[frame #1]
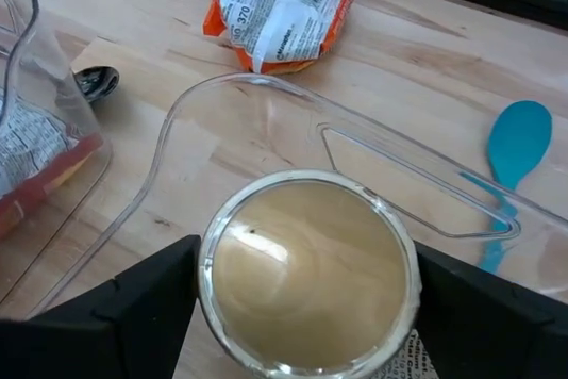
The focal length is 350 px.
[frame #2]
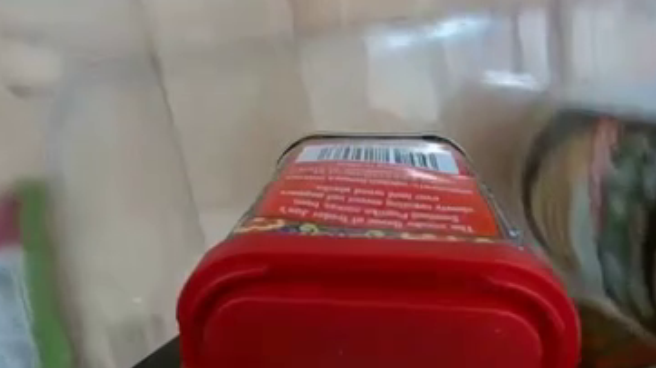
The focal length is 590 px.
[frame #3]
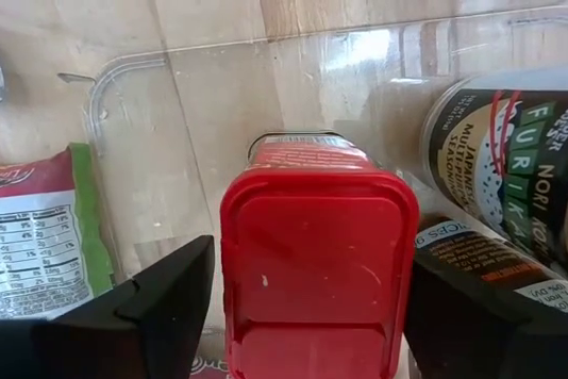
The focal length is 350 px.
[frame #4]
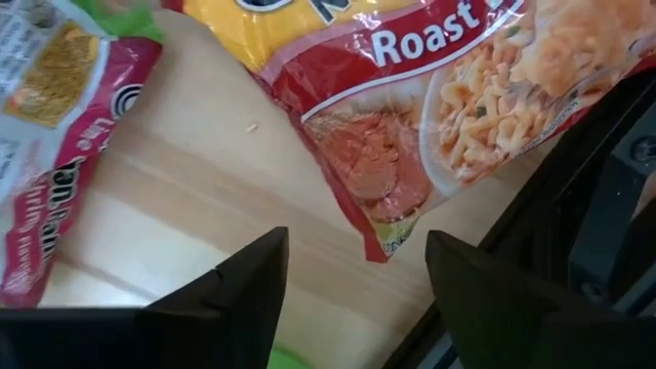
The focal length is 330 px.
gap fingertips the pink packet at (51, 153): 10.8 cm.
